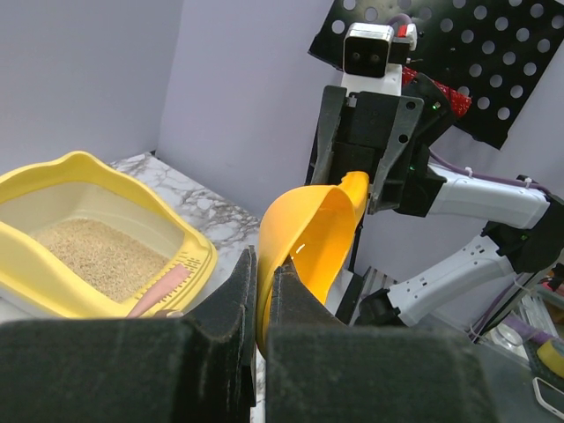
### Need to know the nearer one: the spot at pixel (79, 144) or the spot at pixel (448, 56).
spot at pixel (448, 56)

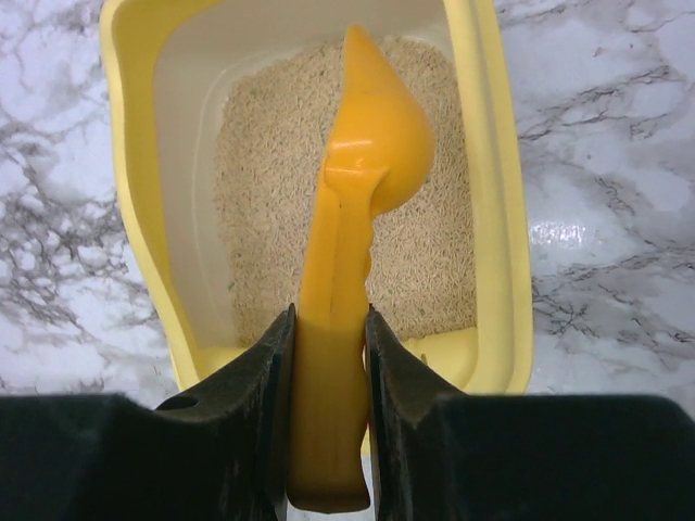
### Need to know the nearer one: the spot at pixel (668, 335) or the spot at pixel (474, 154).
spot at pixel (474, 154)

